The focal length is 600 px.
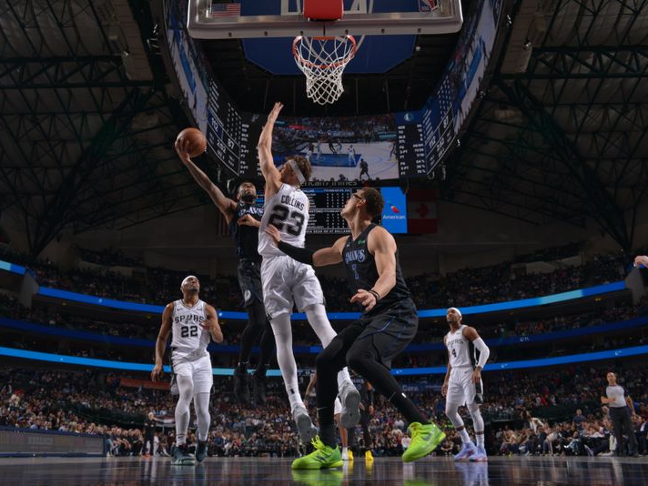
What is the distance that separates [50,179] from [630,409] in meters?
27.2

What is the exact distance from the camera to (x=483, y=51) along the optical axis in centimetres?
1727

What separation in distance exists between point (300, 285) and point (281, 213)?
0.75 metres

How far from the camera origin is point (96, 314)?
35.4 metres

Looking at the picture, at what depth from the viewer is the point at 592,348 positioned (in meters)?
31.3

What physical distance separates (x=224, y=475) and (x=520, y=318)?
34926 mm

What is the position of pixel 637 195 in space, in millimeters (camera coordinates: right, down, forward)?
(16119, -2457, 31262)

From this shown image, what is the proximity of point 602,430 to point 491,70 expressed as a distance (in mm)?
10866

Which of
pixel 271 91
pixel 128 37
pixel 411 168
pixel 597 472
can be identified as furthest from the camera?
pixel 271 91

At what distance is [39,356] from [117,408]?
15.0 ft

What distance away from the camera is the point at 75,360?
1181 inches

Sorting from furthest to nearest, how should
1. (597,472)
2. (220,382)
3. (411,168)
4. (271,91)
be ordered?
(220,382) > (271,91) > (411,168) > (597,472)

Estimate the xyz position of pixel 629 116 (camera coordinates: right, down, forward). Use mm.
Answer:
(12948, -5386, 25776)

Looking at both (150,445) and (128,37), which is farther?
(150,445)

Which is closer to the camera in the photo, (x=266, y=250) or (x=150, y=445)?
(x=266, y=250)

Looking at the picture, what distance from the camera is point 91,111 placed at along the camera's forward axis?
2451 centimetres

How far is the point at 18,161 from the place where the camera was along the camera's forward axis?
90.9ft

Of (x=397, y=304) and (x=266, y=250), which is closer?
(x=397, y=304)

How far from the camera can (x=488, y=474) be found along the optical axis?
4.22 meters

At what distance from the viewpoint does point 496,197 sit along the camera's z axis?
3431cm

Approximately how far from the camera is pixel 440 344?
34.4 meters

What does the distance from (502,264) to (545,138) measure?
13.1m

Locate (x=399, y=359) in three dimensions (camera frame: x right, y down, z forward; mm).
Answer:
(4543, 7030, 36465)
